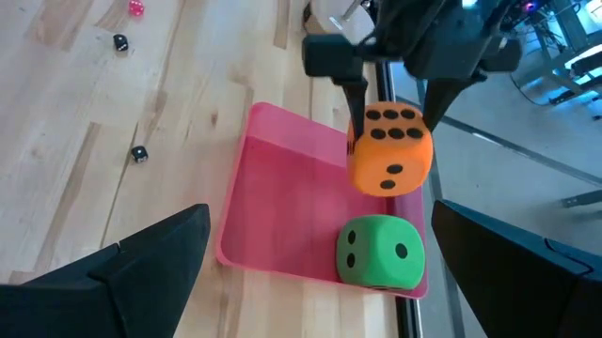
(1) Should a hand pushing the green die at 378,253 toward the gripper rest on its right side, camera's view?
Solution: yes
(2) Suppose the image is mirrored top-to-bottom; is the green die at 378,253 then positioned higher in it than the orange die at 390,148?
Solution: yes
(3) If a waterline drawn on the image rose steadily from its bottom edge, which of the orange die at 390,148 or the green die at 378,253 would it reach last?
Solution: the orange die
